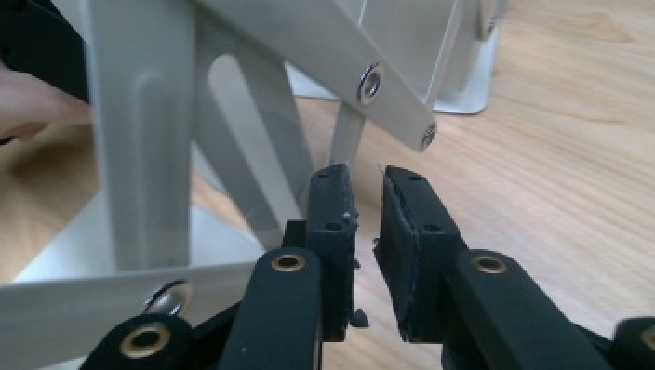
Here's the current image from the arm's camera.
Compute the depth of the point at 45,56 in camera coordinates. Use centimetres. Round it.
14
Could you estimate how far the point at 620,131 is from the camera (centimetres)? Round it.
19
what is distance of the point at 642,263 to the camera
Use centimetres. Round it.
15
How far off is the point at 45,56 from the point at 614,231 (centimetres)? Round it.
23
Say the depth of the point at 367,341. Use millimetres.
154
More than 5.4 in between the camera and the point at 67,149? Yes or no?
yes
